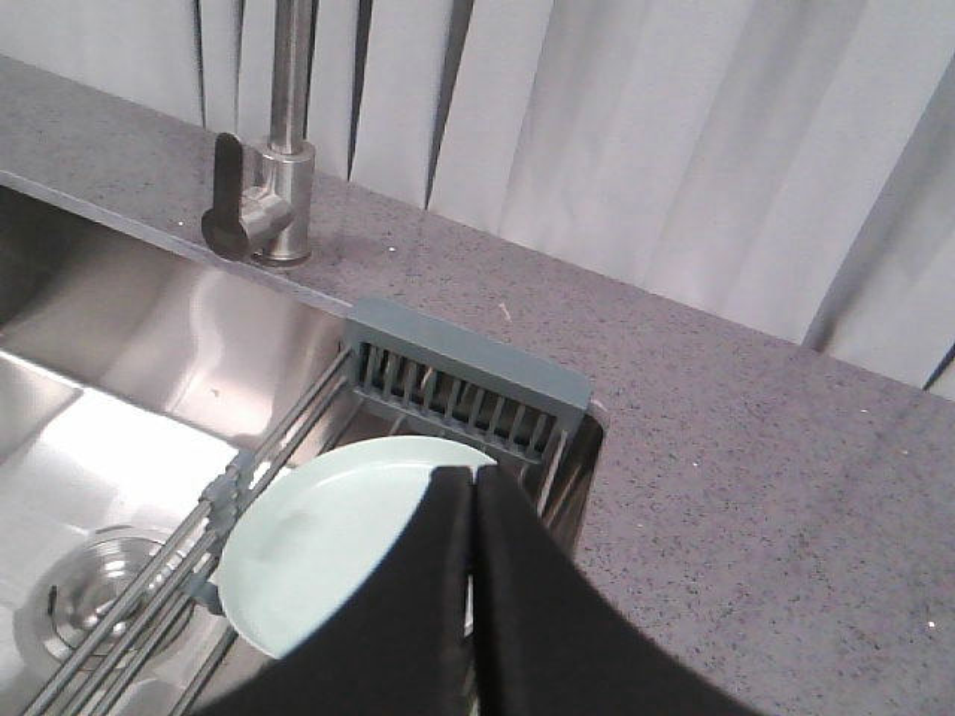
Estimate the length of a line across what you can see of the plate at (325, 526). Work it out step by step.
Actual size ~ 16.8 cm
Edge pixels: (228, 618), (421, 437)
Size in the image = sqrt((421 - 228)**2 + (618 - 437)**2) = 265 px
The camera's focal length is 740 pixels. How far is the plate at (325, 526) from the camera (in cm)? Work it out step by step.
Depth = focal length * actual size / size in the image = 740 * 16.8 / 265 = 46.9 cm
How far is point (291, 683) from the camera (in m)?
0.061
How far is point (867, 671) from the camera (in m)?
0.403
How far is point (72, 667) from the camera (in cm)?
33.6
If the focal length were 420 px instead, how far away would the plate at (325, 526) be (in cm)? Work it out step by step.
Depth = focal length * actual size / size in the image = 420 * 16.8 / 265 = 26.6 cm
